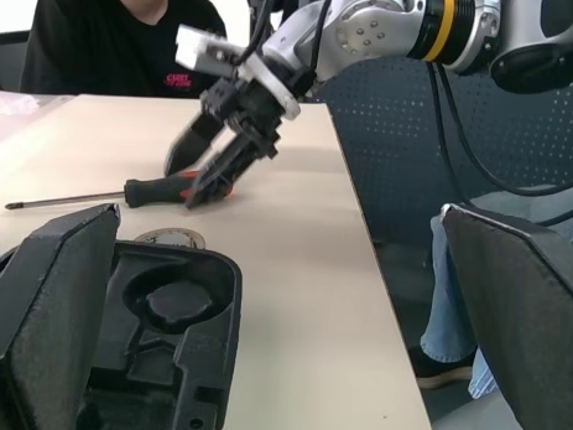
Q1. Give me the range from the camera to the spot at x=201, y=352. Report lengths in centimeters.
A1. 21.1 centimeters, roughly.

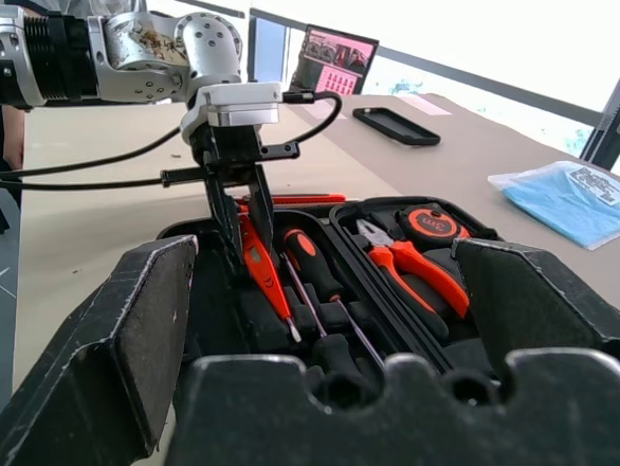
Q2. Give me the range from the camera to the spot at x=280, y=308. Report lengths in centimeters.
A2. 27.2 centimeters, roughly.

